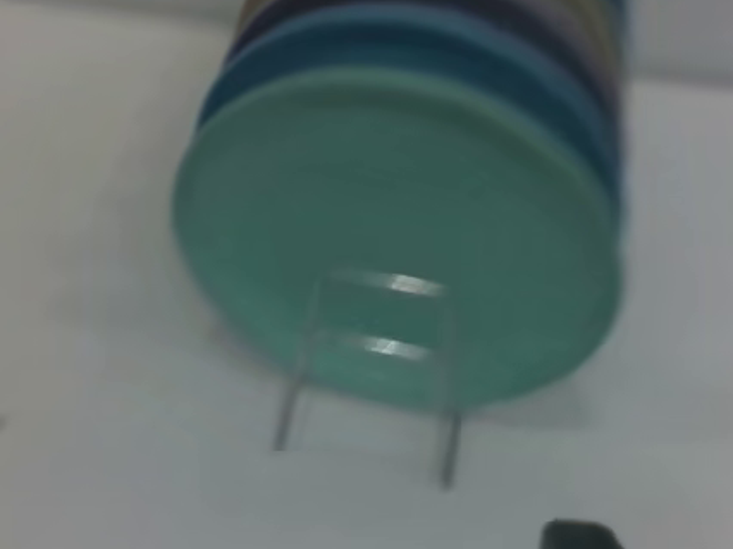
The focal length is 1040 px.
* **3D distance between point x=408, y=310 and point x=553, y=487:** 11.2cm.
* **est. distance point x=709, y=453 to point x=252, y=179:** 26.6cm.
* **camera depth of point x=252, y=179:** 44.6cm.
